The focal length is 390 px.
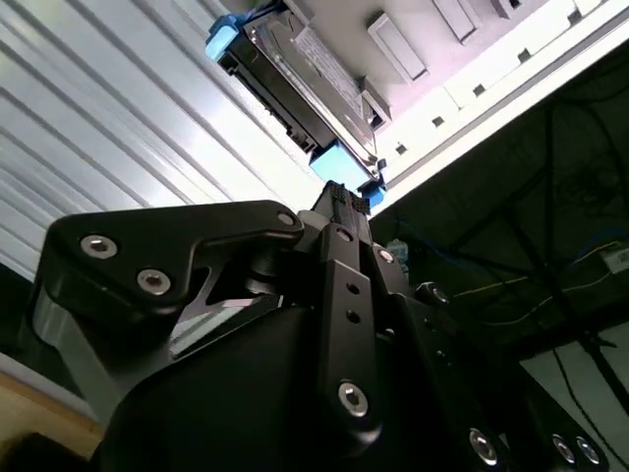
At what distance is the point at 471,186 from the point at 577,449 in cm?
127.0

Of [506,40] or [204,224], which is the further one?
[506,40]

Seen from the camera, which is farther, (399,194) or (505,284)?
(505,284)

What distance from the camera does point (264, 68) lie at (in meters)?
0.180

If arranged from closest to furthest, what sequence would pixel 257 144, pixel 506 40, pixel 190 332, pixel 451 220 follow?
pixel 506 40, pixel 257 144, pixel 190 332, pixel 451 220

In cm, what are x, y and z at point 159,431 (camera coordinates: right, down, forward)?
(-2.1, 2.7, 5.4)

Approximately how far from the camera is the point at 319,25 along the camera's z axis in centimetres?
29.6

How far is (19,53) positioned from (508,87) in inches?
16.60

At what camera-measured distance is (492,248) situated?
4.468 feet

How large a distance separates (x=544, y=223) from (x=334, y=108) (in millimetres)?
1268

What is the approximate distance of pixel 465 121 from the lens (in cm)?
33.9

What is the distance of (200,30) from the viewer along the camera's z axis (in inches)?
12.43

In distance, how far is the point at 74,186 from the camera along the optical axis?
0.409 meters

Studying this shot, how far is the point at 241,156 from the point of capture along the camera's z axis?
37.5 cm

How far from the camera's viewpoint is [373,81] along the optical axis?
31.7 centimetres

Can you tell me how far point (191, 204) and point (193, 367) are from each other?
1.201 ft

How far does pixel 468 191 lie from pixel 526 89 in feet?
3.263

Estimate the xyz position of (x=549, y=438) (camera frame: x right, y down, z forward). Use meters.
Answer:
(0.049, 0.042, 0.080)

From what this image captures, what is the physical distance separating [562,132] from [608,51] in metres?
0.990

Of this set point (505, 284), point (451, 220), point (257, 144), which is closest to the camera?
point (257, 144)

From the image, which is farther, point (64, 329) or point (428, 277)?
point (428, 277)

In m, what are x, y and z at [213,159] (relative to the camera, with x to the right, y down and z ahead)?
(-0.097, -0.072, 0.379)

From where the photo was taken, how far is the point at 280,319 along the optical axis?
85mm
